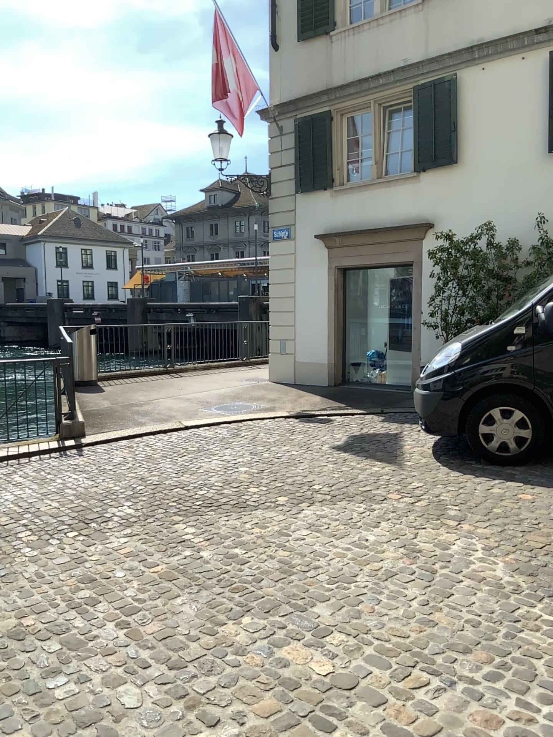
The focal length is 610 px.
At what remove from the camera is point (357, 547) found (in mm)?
3676

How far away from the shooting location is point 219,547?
3.76 meters

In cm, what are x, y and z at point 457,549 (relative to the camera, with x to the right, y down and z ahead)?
(106, 108, 360)

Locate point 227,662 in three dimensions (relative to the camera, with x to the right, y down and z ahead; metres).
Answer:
(-0.21, 1.22, 2.52)

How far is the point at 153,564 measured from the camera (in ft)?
11.6

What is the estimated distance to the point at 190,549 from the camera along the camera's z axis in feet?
12.2

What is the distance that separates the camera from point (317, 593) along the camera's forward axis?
10.2 feet

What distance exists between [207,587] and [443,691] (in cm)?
136

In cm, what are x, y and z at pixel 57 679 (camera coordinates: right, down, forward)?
(-88, 126, 246)

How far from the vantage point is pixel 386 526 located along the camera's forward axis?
3988 millimetres

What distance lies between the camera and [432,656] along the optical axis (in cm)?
251

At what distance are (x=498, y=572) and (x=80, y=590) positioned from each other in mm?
2228

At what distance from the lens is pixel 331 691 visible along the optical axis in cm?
231

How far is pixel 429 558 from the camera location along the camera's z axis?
3492 millimetres
